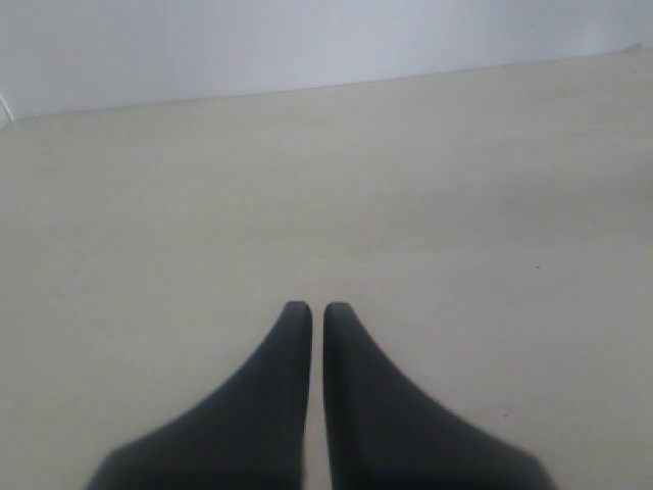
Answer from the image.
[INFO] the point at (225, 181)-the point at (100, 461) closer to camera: The point at (100, 461).
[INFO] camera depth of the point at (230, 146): 564 mm.
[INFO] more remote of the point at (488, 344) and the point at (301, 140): The point at (301, 140).
